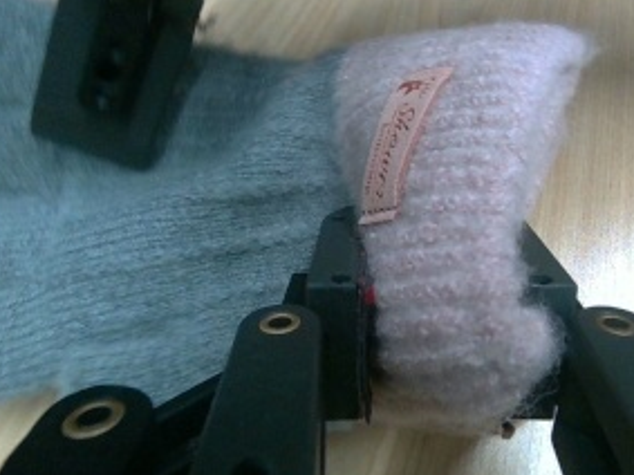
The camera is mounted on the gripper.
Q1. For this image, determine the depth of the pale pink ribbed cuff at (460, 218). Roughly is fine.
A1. About 8 centimeters

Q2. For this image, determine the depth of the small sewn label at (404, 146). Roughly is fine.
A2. About 9 centimeters

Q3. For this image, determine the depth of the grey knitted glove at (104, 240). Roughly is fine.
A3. About 13 centimeters

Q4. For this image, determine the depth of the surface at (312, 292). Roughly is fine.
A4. About 8 centimeters

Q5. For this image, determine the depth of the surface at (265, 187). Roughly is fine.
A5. About 13 centimeters

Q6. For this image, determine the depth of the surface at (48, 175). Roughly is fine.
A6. About 13 centimeters

